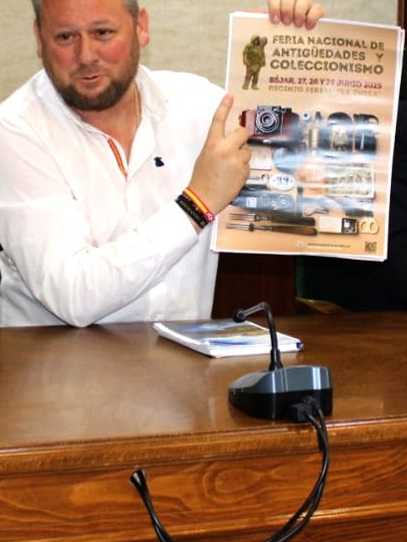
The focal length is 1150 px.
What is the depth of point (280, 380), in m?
1.478
